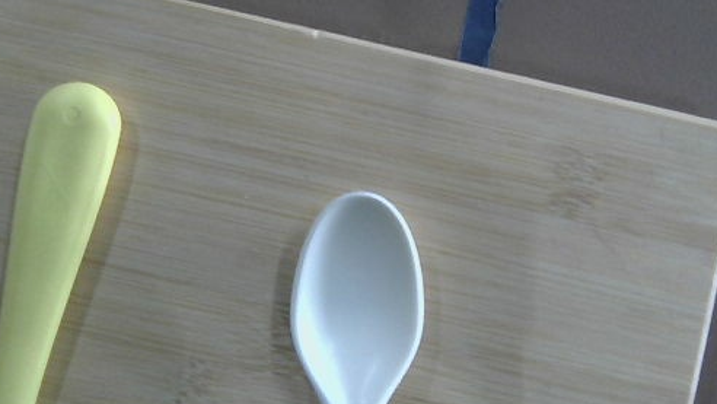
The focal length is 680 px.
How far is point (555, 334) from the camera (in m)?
0.182
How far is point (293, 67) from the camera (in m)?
0.185
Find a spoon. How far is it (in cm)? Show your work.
Pixel: (359, 299)
Edge pixels: (293, 335), (420, 335)
Span in pixels = 420 - 293 = 127 px
True span ~ 3.3 cm
Distance = focal length * true span / span in pixels = 680 * 3.3 / 127 = 17.7 cm
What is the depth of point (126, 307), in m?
0.181
